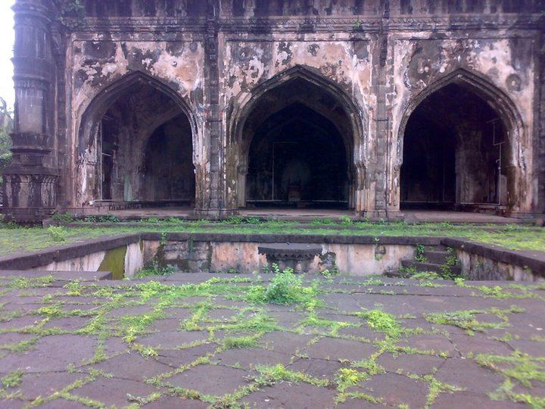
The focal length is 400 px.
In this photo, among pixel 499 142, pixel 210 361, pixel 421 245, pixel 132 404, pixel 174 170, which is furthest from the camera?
pixel 174 170

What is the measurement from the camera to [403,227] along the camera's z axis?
9023 millimetres

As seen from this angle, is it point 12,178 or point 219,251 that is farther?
point 12,178

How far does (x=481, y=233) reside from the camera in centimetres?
825

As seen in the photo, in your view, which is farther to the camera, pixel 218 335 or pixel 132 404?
pixel 218 335

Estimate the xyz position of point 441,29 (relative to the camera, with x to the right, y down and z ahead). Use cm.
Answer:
(423, -437, 1002)

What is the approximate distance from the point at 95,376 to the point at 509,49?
11502 mm

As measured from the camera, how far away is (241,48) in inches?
405

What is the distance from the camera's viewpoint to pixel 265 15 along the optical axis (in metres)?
10.2

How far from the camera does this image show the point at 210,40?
10133 mm

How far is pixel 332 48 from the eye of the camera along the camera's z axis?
1017 centimetres

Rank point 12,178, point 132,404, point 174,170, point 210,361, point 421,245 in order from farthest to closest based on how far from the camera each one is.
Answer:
point 174,170
point 12,178
point 421,245
point 210,361
point 132,404

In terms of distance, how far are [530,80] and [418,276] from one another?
23.5 ft

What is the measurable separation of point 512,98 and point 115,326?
10810mm

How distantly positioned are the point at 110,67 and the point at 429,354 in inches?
416

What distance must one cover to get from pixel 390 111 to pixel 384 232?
362 cm

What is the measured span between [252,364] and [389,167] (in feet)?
28.9

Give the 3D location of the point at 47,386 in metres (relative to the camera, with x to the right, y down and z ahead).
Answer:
(-1.05, 0.84, 1.86)

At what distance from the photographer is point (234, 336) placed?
2471mm

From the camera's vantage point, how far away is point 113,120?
12.5m

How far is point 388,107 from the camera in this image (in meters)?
10.2

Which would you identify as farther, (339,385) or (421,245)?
(421,245)

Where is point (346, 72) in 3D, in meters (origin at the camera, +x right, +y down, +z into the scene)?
(1.88, -3.36, 10.19)
